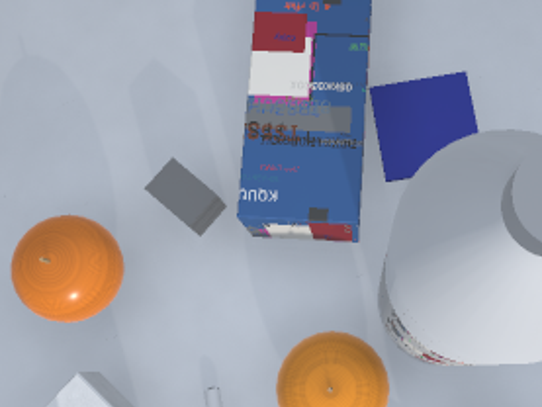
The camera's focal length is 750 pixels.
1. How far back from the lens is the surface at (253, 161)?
45.9 cm
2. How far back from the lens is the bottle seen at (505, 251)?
21.9 cm
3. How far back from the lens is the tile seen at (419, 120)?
51.9 cm
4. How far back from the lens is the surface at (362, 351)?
44.4 cm
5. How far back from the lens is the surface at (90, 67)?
56.2 cm
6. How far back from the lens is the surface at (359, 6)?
47.3 cm
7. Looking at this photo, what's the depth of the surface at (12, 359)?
52.2 cm
